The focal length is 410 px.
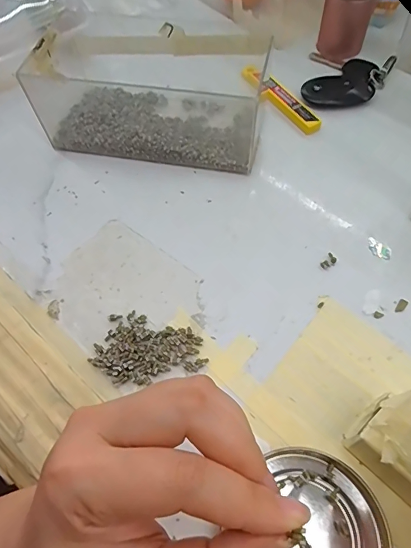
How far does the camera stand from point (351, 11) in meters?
0.38

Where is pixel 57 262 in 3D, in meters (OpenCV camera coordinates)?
(-0.108, -0.008, 0.303)

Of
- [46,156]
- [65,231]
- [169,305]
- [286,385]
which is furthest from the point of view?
[46,156]

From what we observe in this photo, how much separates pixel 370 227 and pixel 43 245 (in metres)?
0.24

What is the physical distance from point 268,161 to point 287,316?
0.14m

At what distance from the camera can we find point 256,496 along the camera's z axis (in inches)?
5.41

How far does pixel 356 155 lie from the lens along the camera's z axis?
0.34 m

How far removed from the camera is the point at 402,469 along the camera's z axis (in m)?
0.19

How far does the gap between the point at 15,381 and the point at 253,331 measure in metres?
0.15

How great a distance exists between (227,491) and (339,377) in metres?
0.14

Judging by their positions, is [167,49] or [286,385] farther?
[167,49]

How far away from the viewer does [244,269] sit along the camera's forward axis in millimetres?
291

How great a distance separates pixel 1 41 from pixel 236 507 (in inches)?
16.84

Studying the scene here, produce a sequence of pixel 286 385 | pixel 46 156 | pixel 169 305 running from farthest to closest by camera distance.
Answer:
pixel 46 156 → pixel 169 305 → pixel 286 385

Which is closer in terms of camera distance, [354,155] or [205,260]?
[205,260]

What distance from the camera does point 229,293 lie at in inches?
11.12

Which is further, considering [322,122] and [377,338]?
[322,122]

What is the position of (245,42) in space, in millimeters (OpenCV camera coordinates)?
(32, -186, 333)

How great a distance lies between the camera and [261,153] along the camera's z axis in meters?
0.35

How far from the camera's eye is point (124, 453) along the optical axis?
0.14m

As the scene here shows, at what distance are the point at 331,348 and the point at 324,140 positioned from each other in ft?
0.62

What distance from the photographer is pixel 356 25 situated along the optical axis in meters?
0.39

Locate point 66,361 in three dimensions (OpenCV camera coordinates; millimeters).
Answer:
(-86, 54, 258)
